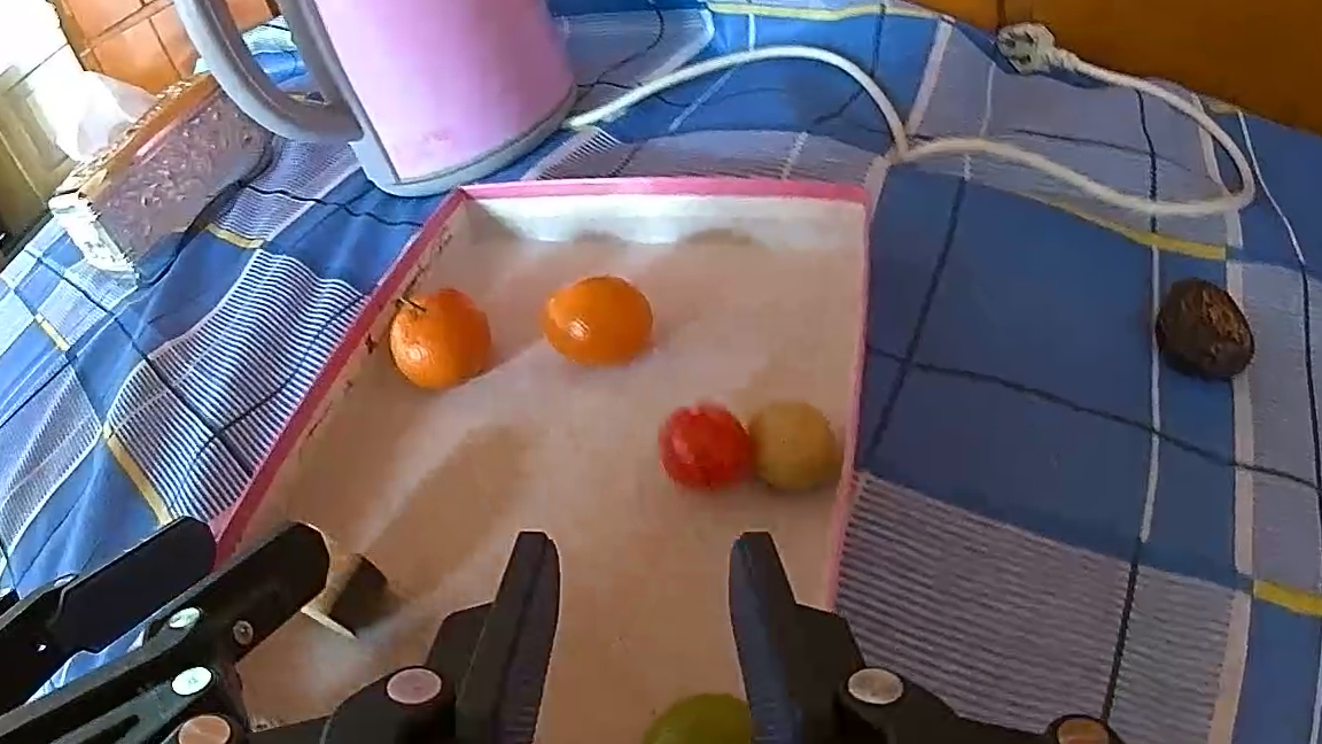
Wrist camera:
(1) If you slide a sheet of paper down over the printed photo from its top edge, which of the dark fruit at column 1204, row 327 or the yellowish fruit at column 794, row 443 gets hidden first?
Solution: The dark fruit.
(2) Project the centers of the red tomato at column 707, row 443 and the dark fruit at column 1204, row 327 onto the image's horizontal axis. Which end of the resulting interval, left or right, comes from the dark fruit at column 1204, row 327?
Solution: Right.
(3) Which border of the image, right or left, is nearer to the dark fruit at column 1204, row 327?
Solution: Right.
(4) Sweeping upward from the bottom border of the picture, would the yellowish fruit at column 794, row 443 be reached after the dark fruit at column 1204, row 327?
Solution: No.
